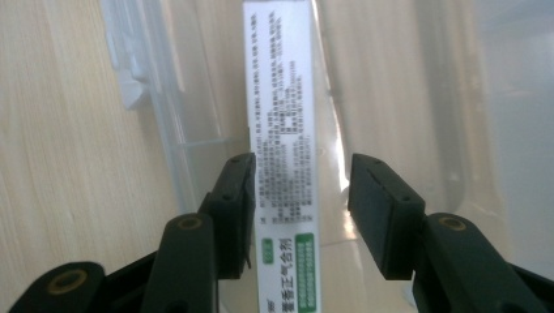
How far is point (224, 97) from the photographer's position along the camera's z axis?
20.8cm

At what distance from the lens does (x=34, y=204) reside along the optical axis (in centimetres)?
21.1

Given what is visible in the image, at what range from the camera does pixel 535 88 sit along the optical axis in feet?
0.70

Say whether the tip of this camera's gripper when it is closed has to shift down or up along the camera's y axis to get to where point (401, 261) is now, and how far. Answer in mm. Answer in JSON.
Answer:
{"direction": "down", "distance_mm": 21}

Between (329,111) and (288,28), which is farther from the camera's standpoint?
(329,111)

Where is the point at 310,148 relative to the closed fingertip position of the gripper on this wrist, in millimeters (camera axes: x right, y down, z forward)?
(5, -10, 2)

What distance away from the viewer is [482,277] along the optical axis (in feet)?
0.17

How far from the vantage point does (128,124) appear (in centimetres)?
20.8

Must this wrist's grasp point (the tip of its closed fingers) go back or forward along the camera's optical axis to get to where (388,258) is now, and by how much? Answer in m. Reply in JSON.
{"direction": "back", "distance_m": 0.038}

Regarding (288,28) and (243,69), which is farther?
(243,69)

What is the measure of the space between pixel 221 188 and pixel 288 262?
58 mm

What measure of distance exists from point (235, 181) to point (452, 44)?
0.21m

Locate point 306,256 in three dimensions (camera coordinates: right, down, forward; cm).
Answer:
(1.3, 4.2, 11.9)

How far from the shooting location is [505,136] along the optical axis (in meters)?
0.22

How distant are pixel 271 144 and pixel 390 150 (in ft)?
0.44

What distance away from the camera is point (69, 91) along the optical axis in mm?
204

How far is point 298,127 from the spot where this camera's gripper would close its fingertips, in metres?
0.02

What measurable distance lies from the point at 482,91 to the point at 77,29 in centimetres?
29.9

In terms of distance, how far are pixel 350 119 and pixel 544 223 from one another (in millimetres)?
177

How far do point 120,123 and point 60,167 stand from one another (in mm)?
56

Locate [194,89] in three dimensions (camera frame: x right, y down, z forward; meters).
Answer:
(-0.060, -0.049, 0.206)

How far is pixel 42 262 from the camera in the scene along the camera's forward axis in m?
0.21

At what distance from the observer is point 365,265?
22.3 cm

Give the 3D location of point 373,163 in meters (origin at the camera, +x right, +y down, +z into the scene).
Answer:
(0.031, 0.002, 0.092)

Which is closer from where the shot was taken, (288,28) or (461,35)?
(288,28)
